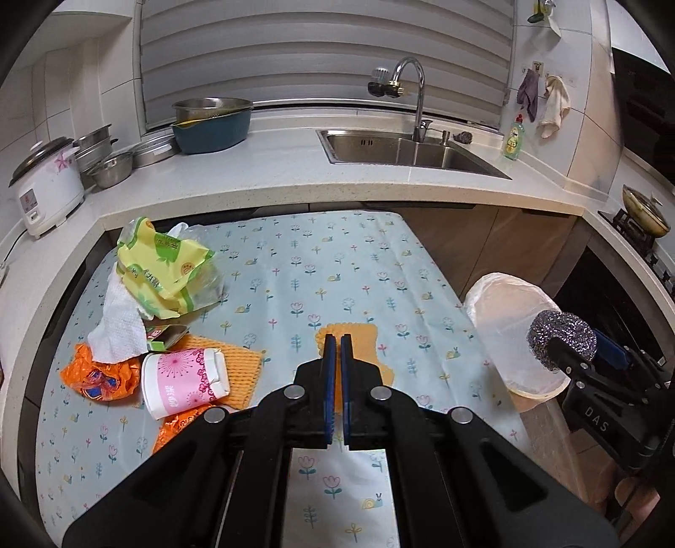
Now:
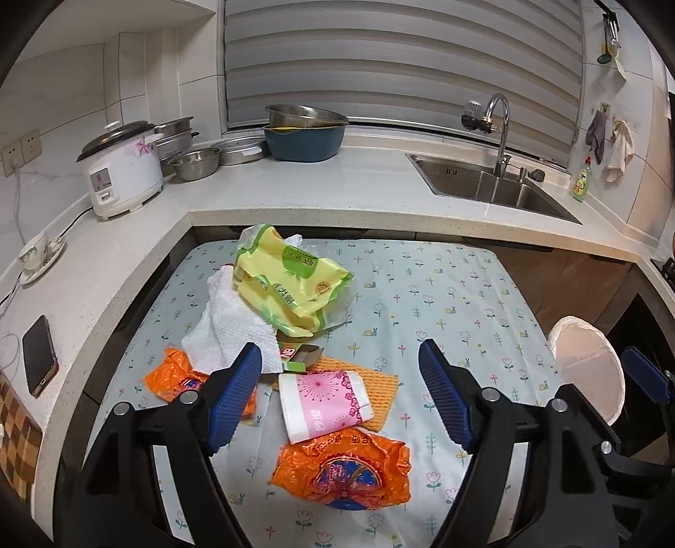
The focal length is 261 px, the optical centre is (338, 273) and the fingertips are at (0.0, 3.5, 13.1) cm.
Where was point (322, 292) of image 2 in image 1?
[186, 272]
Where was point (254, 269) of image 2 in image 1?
[129, 260]
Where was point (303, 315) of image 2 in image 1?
[167, 297]
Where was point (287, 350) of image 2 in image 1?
[155, 332]
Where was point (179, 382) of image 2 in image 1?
[87, 375]
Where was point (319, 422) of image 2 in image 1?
[172, 398]
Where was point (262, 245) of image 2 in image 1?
[140, 237]
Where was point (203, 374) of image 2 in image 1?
[101, 363]
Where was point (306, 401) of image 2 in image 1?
[162, 378]
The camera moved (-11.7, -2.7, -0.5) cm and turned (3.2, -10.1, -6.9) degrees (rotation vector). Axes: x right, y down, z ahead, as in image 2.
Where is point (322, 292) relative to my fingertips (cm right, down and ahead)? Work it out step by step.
In image 1: (186, 272)
Lens distortion: too large to triangulate
Depth by eye ≈ 32.3 cm
Right of the camera = (x - centre x) * depth / focal length = (322 - 338) * 32.3 / 261 = -2.0 cm
Down from the camera = (y - centre y) * depth / focal length = (292 - 273) * 32.3 / 261 = 2.4 cm
Offset = (right, down, depth) - fingertips = (-2.0, 2.4, 32.3) - (0.0, 3.5, 13.1) = (-2.0, -1.1, 19.2) cm
Would closing now pinch that exact spot? no
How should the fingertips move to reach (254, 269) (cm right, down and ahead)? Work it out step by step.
In image 1: (129, 260)
Lens distortion: too large to triangulate
Depth by eye ≈ 30.7 cm
Right of the camera ≈ -10.2 cm
Down from the camera ≈ -0.5 cm
Offset = (right, down, depth) - fingertips = (-10.2, -0.5, 30.7) - (0.0, 3.5, 13.1) = (-10.2, -4.0, 17.6) cm
Would closing now pinch that exact spot? no
